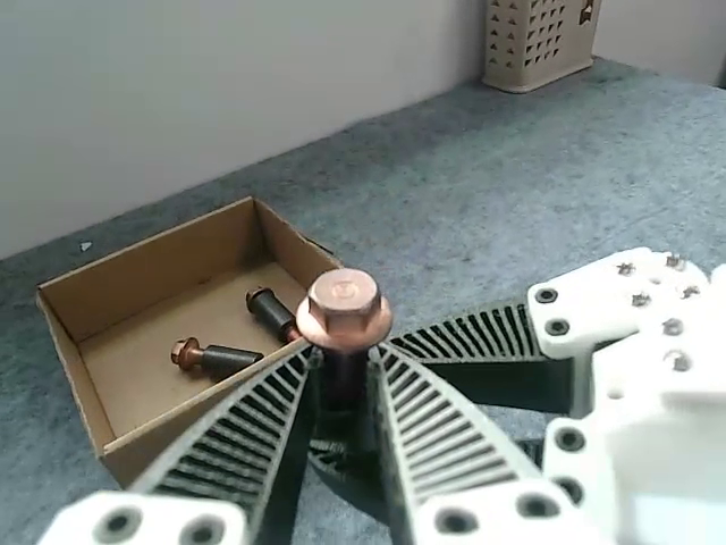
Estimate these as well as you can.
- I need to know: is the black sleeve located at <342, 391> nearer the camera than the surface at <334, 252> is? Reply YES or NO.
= YES
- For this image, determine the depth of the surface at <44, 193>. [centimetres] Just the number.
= 43.0
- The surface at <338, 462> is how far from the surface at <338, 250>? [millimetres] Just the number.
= 292
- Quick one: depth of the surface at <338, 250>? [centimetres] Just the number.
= 40.5
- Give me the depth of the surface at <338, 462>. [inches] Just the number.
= 4.7
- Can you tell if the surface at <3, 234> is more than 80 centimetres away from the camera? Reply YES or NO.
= NO
